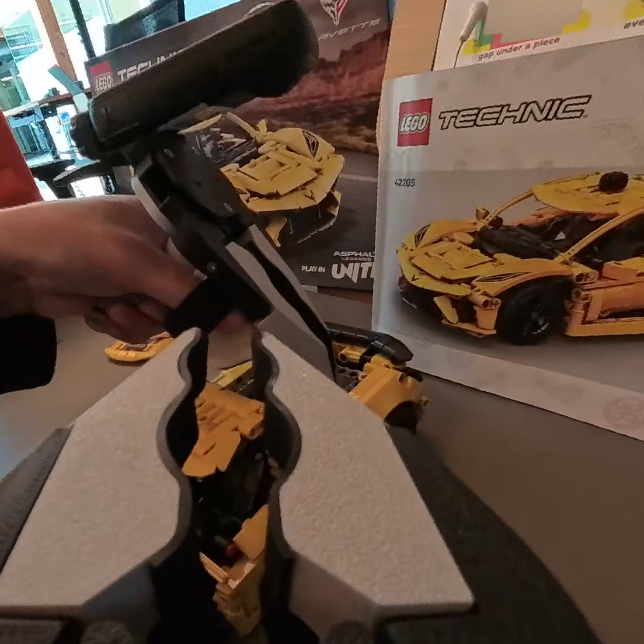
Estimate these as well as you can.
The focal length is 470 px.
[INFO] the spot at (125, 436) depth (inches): 3
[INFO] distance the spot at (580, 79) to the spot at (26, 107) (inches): 186
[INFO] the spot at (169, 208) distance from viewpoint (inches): 9
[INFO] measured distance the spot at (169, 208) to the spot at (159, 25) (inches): 49
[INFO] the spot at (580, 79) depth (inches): 11
